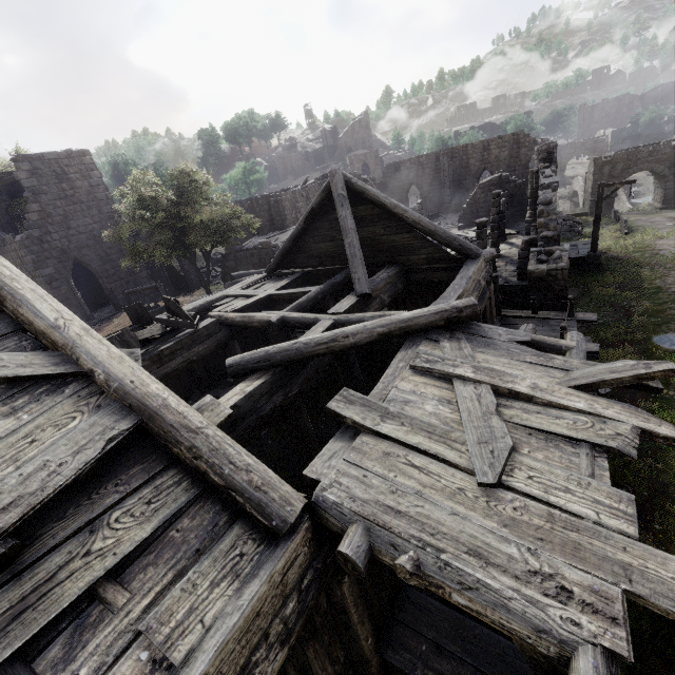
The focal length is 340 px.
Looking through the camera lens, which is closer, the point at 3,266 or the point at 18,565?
the point at 18,565

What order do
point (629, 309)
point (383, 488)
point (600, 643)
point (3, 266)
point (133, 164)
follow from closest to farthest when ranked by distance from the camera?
point (600, 643), point (383, 488), point (3, 266), point (629, 309), point (133, 164)

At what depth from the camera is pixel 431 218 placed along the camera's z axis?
127 feet

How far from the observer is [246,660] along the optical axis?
2.72 metres

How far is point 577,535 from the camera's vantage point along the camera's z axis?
10.1ft

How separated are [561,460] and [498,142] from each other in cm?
4140

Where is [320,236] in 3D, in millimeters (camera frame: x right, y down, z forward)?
(-649, -3756, 12586)

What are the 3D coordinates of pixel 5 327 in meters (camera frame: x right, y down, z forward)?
(-3.87, -0.12, 3.94)

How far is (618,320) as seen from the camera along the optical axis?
47.4 feet

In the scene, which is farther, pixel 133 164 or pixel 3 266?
pixel 133 164

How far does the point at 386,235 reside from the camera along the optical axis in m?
11.2

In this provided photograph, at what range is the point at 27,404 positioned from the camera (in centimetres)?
333

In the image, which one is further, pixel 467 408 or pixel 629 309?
pixel 629 309

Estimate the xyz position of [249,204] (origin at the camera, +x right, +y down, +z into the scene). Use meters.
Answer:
(-7.87, -11.92, 30.16)

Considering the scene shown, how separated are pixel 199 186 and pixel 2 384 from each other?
18.1m

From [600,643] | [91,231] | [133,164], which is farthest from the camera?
[133,164]

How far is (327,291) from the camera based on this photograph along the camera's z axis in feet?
34.7

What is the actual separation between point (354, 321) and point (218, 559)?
548 cm

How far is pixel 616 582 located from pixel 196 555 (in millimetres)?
3537

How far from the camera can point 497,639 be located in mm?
4520

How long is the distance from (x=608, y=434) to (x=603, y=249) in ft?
78.2

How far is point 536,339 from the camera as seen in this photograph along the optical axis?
19.7ft

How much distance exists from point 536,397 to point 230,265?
1987 centimetres
